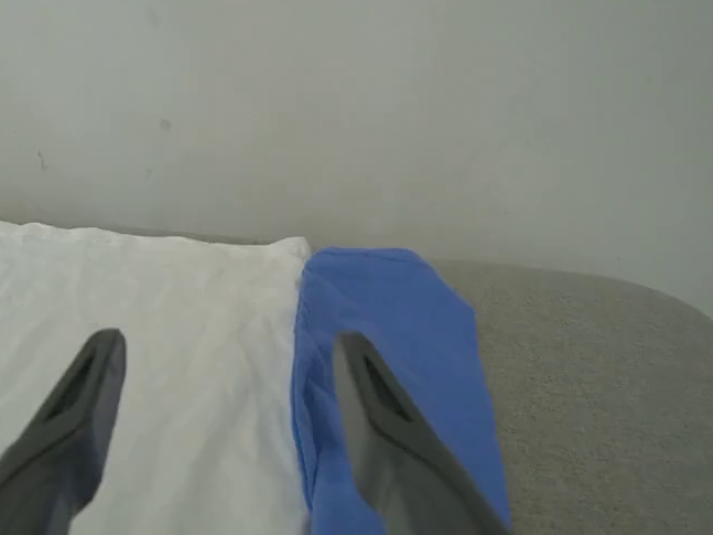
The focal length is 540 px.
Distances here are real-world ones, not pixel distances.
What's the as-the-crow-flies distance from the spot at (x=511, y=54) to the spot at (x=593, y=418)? 28.4 centimeters
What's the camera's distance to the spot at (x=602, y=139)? 49.7 centimeters
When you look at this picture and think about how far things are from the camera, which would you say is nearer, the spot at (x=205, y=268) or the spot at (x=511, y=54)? The spot at (x=205, y=268)
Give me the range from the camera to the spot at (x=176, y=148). 46.9 centimeters
